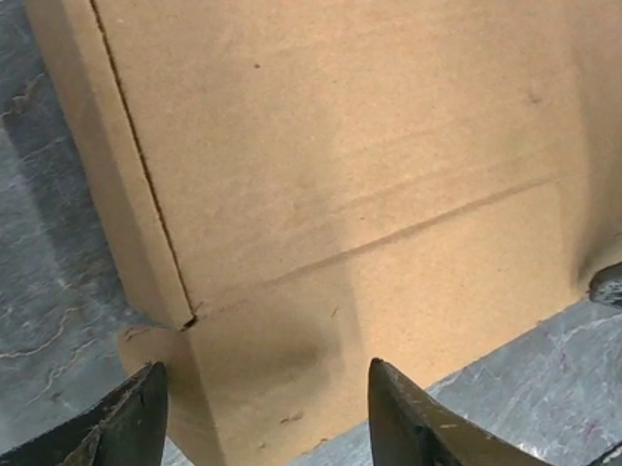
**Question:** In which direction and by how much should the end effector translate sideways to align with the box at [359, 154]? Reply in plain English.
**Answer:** The left-right offset of the box at [359, 154] with respect to the end effector is 2.4 cm to the right.

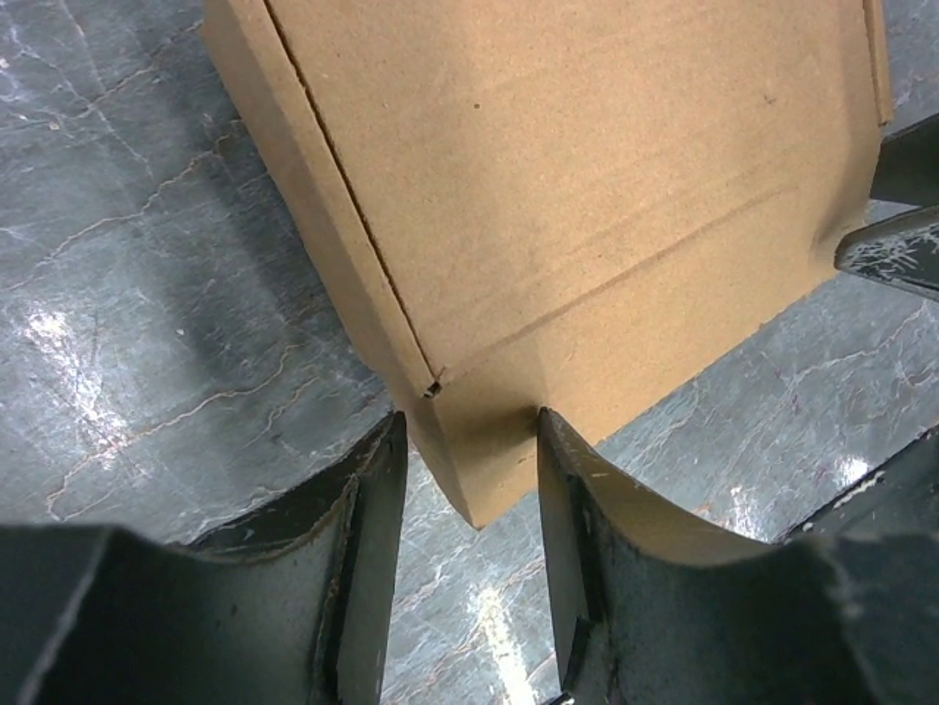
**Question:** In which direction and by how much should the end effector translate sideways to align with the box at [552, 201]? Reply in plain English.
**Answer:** The left-right offset of the box at [552, 201] with respect to the end effector is 2.0 cm to the right.

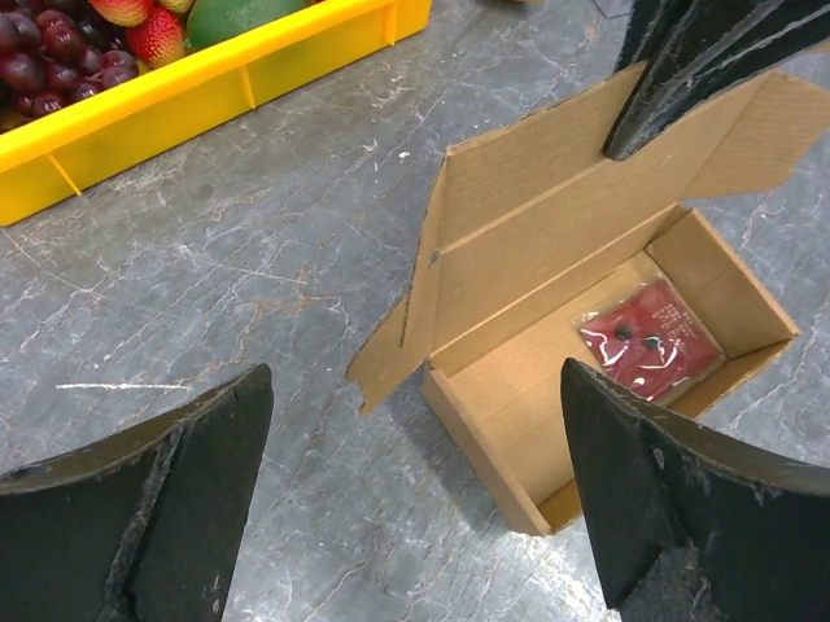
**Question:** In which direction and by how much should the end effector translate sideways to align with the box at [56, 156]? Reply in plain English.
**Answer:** The left-right offset of the box at [56, 156] with respect to the end effector is 20.0 cm to the left.

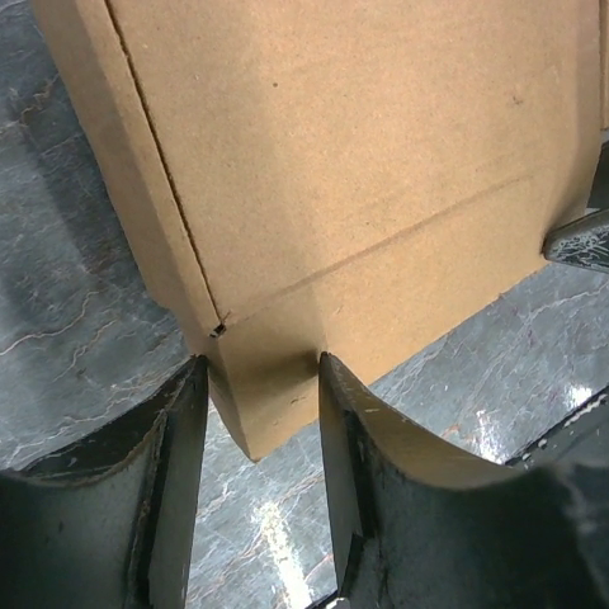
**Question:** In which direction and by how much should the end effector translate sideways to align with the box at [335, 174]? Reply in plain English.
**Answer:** The left-right offset of the box at [335, 174] with respect to the end effector is 2.0 cm to the right.

